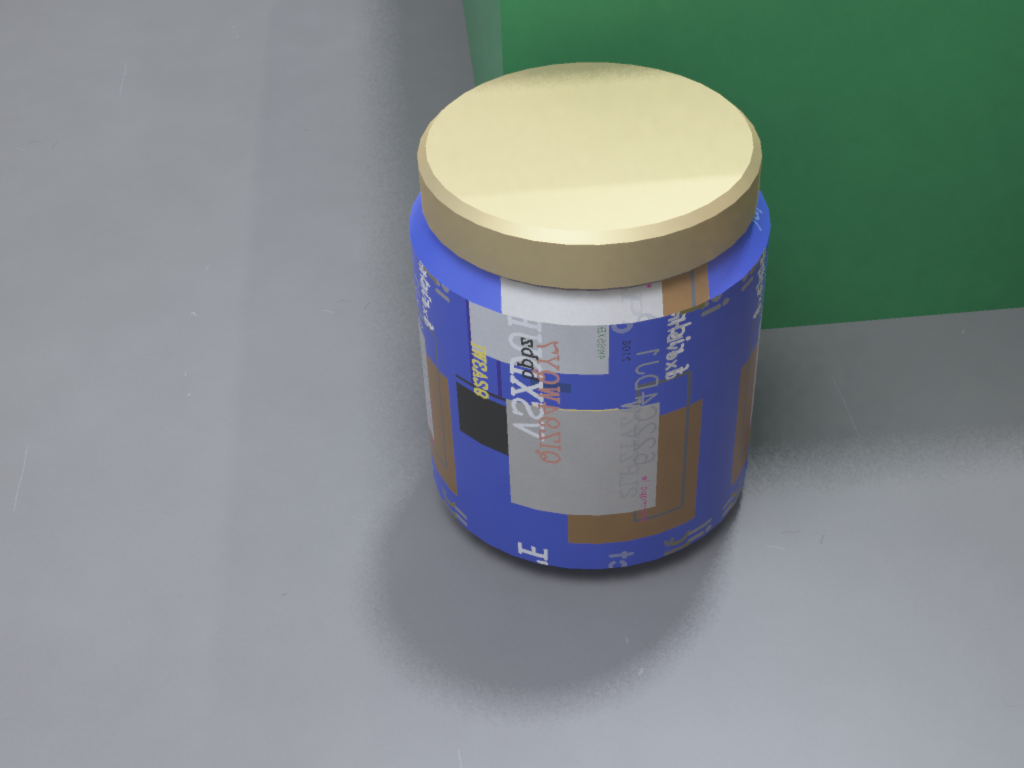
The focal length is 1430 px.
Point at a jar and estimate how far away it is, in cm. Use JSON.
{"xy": [589, 309], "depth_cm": 29.7}
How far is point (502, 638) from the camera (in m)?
0.34
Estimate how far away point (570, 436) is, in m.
0.32
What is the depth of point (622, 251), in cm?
28.9
